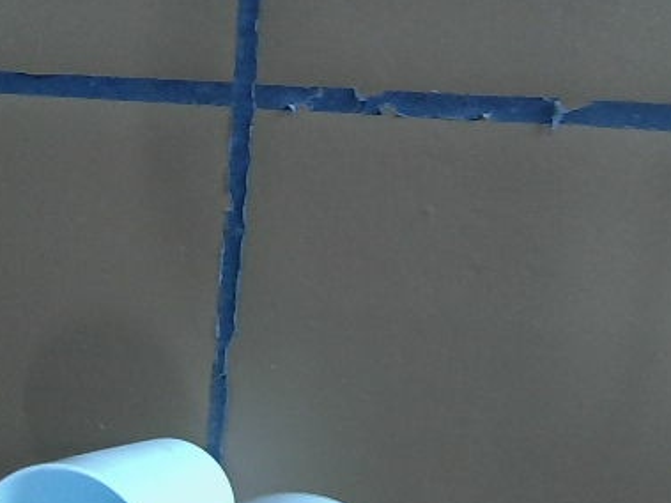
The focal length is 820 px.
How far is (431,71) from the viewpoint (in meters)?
0.312

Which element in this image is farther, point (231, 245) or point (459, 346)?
point (231, 245)

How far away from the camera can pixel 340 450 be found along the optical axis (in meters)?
0.322

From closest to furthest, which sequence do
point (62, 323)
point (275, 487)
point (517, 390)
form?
point (517, 390)
point (275, 487)
point (62, 323)

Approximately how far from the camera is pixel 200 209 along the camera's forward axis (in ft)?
1.097

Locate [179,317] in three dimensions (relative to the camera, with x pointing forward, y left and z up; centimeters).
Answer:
(33.7, 6.4, -2.7)

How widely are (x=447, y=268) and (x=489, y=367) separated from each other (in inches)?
1.61

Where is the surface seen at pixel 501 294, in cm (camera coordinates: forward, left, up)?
(30.6, -6.3, -1.6)

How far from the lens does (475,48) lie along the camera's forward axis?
0.308m

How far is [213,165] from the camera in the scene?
13.11 inches

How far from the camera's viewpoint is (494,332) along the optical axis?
0.307 meters

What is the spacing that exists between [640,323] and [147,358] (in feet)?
0.640

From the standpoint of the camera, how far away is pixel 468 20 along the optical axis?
12.13 inches

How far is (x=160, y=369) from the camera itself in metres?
0.339

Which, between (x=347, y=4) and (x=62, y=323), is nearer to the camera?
(x=347, y=4)

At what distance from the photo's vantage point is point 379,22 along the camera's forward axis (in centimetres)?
31.6

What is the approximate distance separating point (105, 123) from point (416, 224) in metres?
0.137

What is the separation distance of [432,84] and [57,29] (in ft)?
0.526

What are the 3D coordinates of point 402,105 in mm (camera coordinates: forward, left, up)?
(314, -26, 56)

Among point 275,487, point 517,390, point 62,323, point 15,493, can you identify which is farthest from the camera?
point 62,323

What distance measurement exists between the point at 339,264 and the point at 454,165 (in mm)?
59

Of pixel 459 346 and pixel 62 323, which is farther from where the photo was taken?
pixel 62 323

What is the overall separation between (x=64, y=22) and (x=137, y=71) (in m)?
0.039
